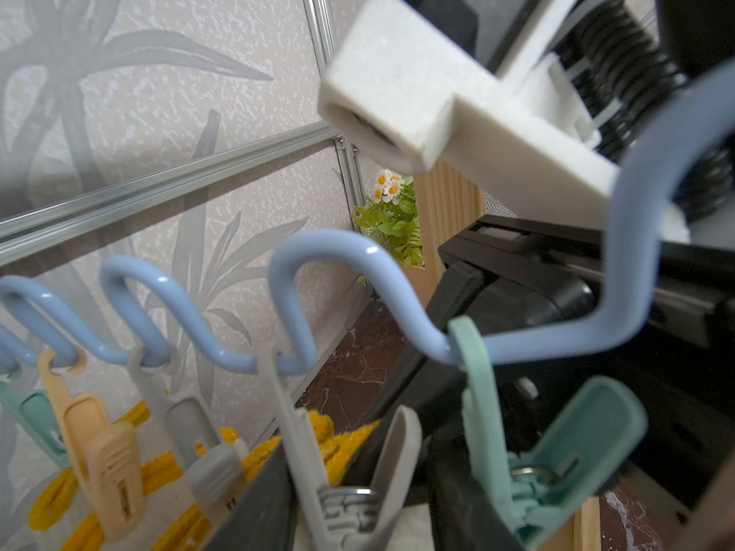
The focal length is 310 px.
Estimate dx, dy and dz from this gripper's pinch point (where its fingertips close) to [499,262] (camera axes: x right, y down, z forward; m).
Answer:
(0.043, -0.054, 0.003)

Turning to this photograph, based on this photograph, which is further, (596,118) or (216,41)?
(216,41)

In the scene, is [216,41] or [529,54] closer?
[529,54]

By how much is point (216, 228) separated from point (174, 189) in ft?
0.327

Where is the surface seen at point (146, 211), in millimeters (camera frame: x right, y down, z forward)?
(-262, -70, 360)

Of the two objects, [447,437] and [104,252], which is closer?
[447,437]

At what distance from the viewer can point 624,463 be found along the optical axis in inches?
3.40

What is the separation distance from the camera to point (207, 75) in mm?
415

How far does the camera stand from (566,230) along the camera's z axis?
0.307 feet

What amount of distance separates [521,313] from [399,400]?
0.044m

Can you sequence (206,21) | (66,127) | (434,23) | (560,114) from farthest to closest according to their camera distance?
(206,21) > (66,127) > (560,114) > (434,23)

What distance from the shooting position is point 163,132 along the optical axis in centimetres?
37.3

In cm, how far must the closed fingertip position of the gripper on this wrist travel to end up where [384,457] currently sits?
0.8

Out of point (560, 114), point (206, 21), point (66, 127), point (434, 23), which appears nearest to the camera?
point (434, 23)

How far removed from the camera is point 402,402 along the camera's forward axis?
9.6 centimetres

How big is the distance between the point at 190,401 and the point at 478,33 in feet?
0.397

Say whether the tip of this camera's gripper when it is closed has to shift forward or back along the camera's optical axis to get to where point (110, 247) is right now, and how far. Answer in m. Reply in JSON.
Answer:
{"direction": "forward", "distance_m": 0.238}

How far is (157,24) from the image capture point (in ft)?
1.174

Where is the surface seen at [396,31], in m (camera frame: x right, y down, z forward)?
(0.006, -0.045, 0.061)

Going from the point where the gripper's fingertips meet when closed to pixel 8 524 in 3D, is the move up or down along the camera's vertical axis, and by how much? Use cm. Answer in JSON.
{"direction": "down", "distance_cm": 16.2}

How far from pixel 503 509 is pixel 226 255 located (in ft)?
1.526

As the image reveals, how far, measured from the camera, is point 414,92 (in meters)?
0.063

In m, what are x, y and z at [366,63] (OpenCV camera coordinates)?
(0.000, -0.040, 0.062)

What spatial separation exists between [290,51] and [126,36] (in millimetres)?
270

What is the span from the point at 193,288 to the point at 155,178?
145 mm

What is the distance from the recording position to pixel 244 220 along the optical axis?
48.2cm

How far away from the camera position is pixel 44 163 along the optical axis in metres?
0.284
